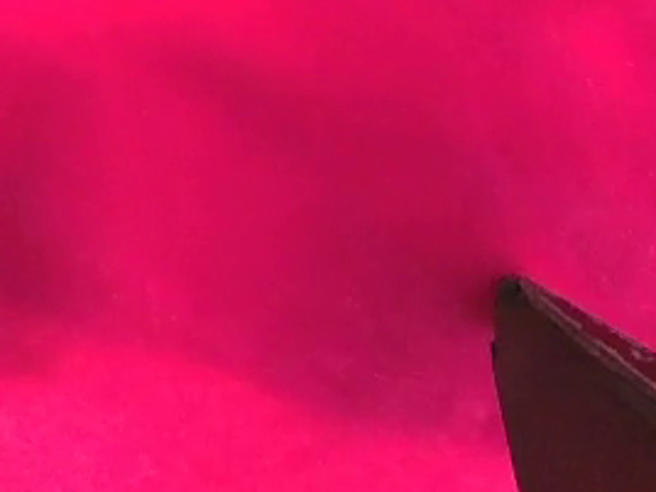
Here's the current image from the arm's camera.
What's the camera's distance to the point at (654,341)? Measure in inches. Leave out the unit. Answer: 6.0
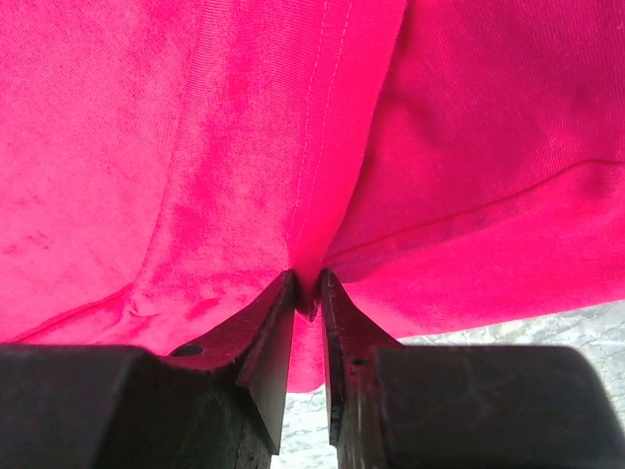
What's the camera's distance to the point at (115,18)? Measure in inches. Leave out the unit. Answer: 4.9
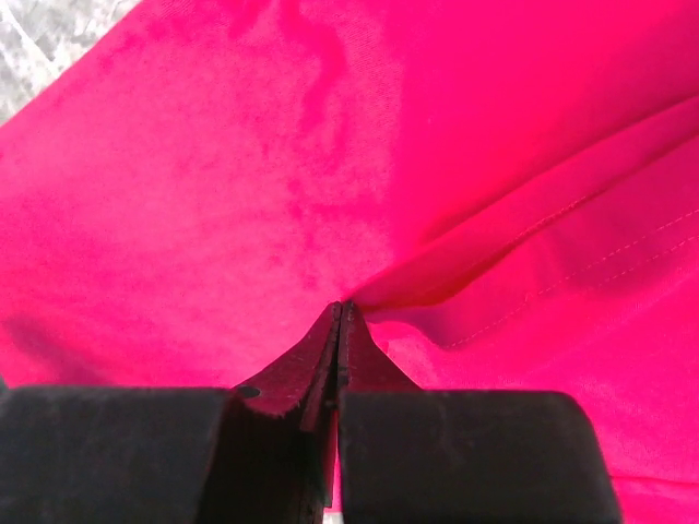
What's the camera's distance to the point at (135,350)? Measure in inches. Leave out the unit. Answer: 12.4
